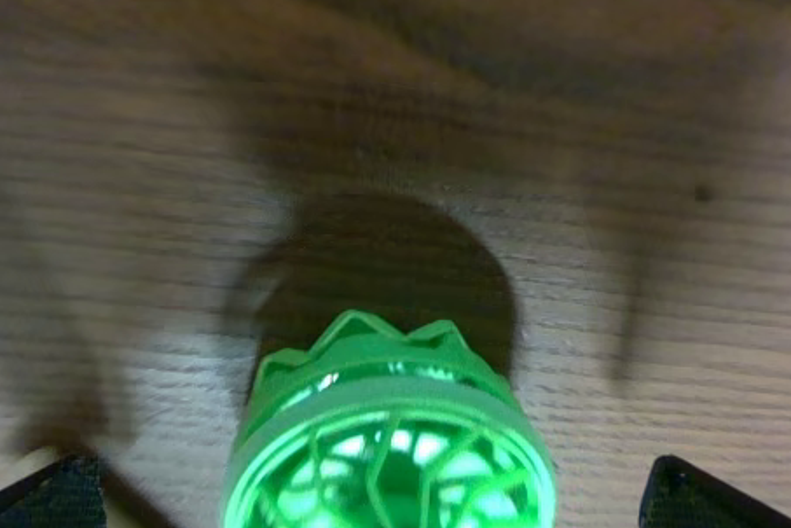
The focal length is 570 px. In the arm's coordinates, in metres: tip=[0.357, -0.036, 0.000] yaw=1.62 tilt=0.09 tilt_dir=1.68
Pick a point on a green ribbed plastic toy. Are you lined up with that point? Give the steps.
Green ribbed plastic toy: pixel (388, 497)
Where the gripper would land: (357, 487)
Offset right in the picture ≈ 0.004 m
Offset up in the picture ≈ 0.011 m
Picture right, in the arm's axes = (cos(yaw), sin(yaw)) = (cos(1.62), sin(1.62)) = (-0.049, 0.999)
Picture up, in the arm's axes = (-sin(yaw), cos(yaw)) = (-0.999, -0.049)
Move = offset right × picture right + offset up × picture up = 0.004 × (-0.049, 0.999) + 0.011 × (-0.999, -0.049) = (-0.011, 0.003) m
New position = tip + move = (0.357, -0.036) + (-0.011, 0.003) = (0.346, -0.033) m
Length of the move = √((-0.011)² + 0.003²) = 0.011 m
Lined up (within 0.02 m)? 0.011 < 0.02, so yes
